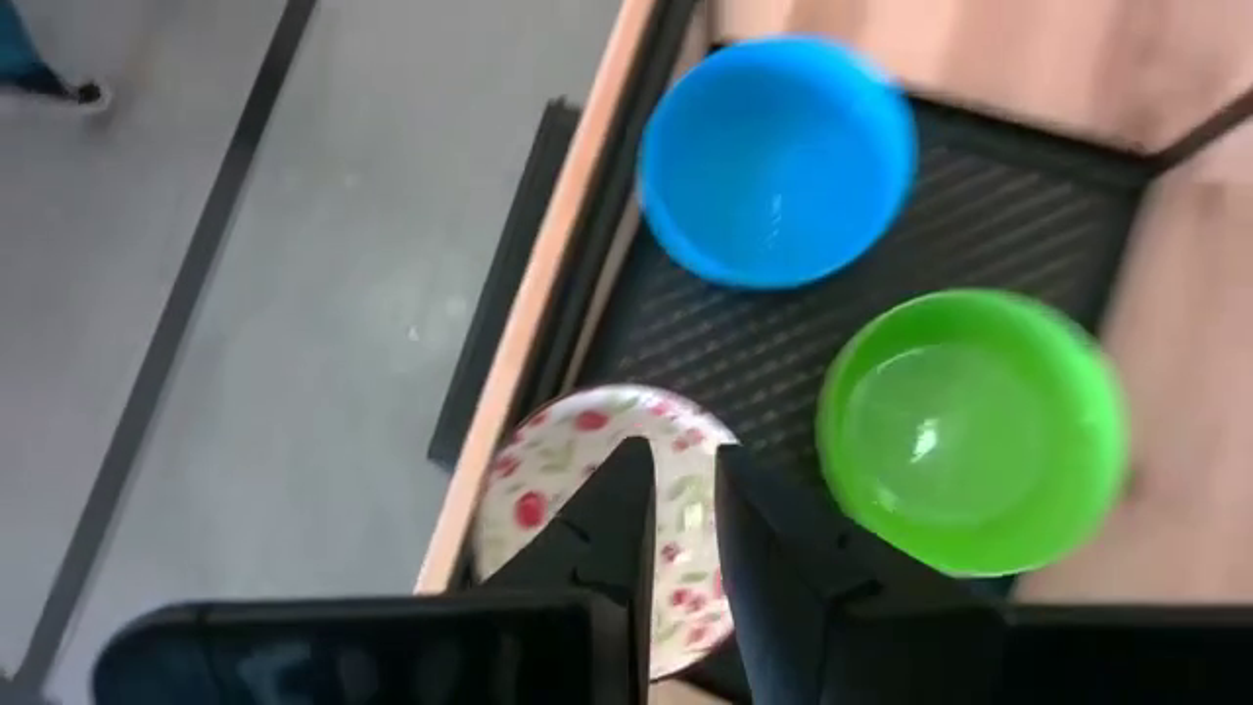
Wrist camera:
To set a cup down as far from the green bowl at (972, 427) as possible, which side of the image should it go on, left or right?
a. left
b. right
a
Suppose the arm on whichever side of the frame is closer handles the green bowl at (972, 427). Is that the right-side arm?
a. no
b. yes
b
